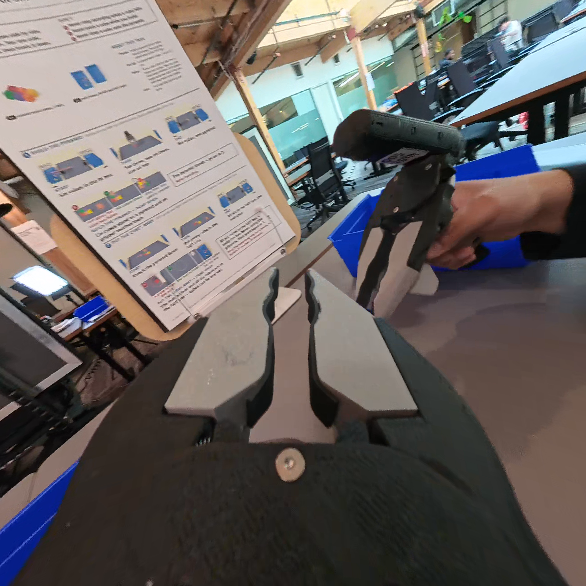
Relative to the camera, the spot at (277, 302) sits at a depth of 568mm.
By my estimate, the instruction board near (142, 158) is 362mm from the camera.
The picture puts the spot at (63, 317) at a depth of 2566mm.
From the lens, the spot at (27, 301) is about 2534mm away.
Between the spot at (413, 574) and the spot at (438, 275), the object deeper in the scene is the spot at (438, 275).
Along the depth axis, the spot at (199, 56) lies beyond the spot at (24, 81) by 4145mm.
